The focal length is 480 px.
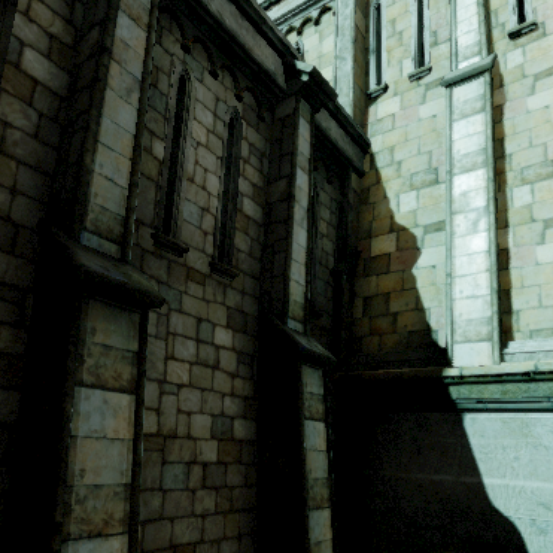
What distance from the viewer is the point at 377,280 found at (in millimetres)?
9190

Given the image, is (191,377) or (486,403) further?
(486,403)

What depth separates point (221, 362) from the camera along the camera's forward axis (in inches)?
242

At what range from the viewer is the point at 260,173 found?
7752 mm

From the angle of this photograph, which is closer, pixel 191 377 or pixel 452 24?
pixel 191 377

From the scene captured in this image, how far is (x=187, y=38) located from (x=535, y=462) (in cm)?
747

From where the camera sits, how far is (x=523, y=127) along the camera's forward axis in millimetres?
8665

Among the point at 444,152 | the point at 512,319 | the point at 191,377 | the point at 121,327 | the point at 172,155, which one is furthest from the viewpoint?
the point at 444,152

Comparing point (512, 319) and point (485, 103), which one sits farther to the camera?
point (485, 103)

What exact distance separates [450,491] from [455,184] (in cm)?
509

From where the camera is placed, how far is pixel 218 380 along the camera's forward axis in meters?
6.01

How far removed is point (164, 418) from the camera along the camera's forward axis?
5162mm

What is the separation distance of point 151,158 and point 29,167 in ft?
5.09

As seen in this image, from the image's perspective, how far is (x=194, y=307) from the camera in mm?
6020

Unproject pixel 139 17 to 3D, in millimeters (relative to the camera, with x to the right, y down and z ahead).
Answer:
(-1469, -2723, 5592)

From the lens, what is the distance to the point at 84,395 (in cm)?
371

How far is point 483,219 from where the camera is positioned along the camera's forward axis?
7.87 metres

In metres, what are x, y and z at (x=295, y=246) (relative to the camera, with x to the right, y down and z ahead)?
(0.29, -0.40, 7.36)

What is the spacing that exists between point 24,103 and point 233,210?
2.91 metres

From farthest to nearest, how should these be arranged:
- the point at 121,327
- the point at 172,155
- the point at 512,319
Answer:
the point at 512,319 > the point at 172,155 > the point at 121,327

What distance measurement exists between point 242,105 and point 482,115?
13.8ft

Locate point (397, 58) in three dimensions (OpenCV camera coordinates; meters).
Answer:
(2.63, -4.61, 11.09)

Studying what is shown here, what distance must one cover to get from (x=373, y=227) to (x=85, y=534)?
778 centimetres
